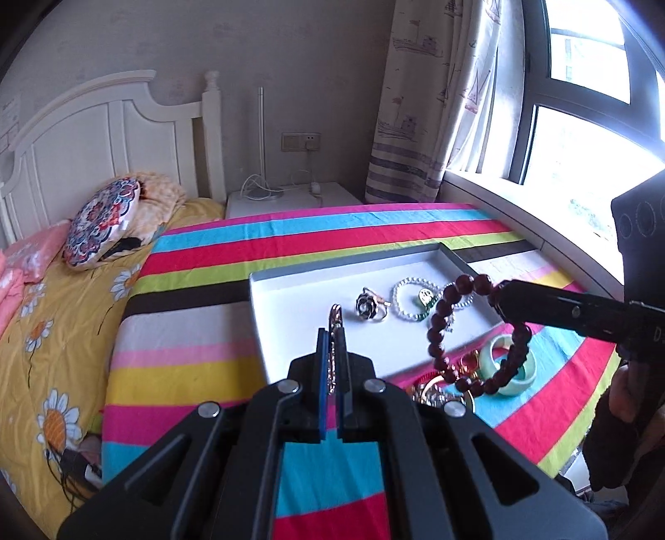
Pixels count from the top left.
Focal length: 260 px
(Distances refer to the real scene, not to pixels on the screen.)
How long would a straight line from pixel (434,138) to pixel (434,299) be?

Best guess: 0.698 metres.

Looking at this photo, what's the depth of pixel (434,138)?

It's 0.737 metres away.

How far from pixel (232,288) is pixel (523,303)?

Around 0.313 metres, point to point.

